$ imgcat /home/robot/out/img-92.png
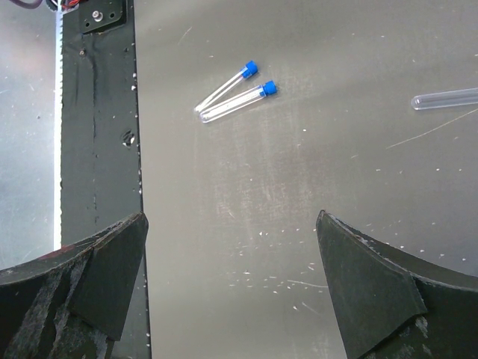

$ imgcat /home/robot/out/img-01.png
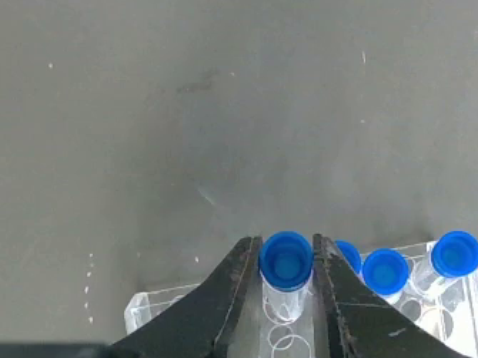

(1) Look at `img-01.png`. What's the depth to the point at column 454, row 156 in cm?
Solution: The camera is 24.2 centimetres from the point at column 454, row 156.
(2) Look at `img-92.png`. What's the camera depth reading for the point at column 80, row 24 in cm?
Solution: 39.7 centimetres, roughly.
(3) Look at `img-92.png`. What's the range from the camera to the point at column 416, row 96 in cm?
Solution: I'd say 26.6 centimetres.
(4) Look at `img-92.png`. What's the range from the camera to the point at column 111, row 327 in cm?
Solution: Somewhere near 10.9 centimetres.
